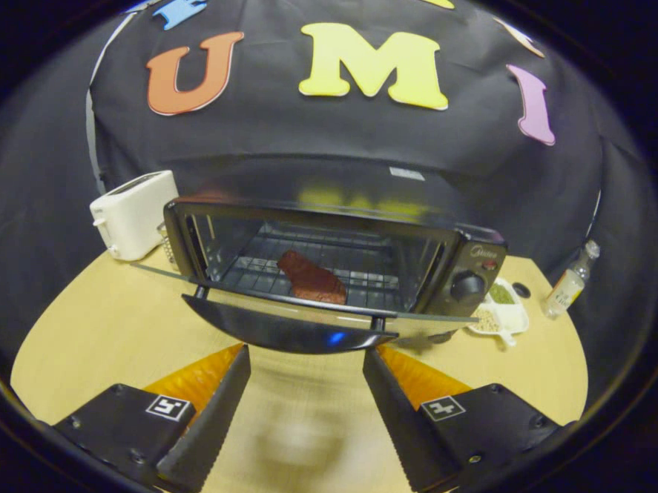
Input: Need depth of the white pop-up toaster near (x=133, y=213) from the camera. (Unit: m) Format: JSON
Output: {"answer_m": 0.354}
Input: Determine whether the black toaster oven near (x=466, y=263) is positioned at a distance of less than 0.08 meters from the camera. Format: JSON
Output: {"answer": false}
